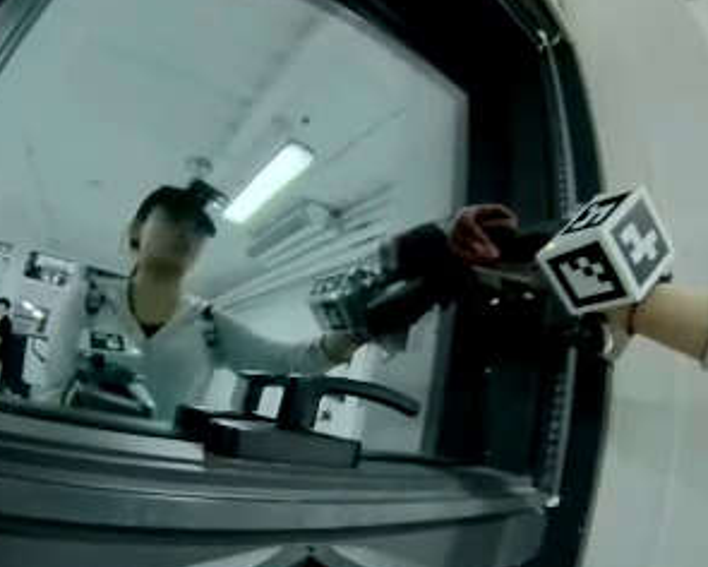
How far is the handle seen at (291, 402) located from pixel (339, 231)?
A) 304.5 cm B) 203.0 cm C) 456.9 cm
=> A
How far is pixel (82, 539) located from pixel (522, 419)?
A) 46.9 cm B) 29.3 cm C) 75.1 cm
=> A
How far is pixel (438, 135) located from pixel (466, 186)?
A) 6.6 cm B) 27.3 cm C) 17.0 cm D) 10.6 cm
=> C
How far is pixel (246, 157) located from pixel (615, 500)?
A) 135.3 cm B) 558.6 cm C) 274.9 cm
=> C
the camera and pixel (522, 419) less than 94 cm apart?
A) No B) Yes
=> B
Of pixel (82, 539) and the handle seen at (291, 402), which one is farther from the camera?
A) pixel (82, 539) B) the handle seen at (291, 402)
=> B
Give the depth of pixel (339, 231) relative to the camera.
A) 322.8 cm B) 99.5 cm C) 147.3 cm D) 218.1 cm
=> A
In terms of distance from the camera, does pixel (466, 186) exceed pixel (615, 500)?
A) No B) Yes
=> B
